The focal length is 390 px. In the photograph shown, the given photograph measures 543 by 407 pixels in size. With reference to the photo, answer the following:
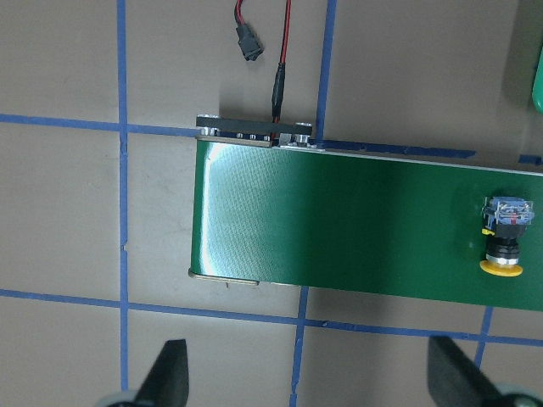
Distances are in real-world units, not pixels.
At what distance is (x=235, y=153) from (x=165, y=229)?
0.538 ft

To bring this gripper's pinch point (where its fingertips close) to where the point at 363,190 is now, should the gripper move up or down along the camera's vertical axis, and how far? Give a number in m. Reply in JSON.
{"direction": "up", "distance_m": 0.073}

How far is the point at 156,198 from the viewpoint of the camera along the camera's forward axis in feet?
1.637

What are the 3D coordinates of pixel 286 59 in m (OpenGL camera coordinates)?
(0.014, 0.168, -0.453)

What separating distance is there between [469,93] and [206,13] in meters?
0.314

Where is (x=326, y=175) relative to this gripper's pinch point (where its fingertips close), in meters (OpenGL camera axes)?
(0.042, 0.089, -0.249)

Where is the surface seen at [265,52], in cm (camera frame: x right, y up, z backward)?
(-0.9, 17.5, -45.2)

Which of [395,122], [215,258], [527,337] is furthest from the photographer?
[527,337]

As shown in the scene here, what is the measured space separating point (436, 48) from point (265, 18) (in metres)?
0.196

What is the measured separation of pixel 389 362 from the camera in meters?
0.531

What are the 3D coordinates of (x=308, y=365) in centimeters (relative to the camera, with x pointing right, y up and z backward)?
(4.7, -22.1, -53.9)

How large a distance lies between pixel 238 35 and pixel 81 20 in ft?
0.612

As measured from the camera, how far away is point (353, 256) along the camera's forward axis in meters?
0.424

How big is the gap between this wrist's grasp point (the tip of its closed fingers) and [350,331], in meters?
0.392

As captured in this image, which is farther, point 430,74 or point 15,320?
point 15,320

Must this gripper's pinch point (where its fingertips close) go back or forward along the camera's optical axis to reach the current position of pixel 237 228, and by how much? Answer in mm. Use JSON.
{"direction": "forward", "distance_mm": 264}

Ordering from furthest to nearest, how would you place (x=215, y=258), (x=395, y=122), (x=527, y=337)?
(x=527, y=337)
(x=395, y=122)
(x=215, y=258)

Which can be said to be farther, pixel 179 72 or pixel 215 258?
pixel 179 72

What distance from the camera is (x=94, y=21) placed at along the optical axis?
0.455 metres

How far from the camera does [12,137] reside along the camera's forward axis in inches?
19.34

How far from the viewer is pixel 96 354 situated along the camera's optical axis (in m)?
0.554

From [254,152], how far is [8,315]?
43.2 centimetres

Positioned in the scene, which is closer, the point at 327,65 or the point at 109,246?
the point at 327,65

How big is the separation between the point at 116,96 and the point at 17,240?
0.786 feet

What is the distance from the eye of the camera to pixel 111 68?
1.529 ft

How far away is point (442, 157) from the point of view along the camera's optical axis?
0.468 meters

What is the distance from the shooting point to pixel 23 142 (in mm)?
492
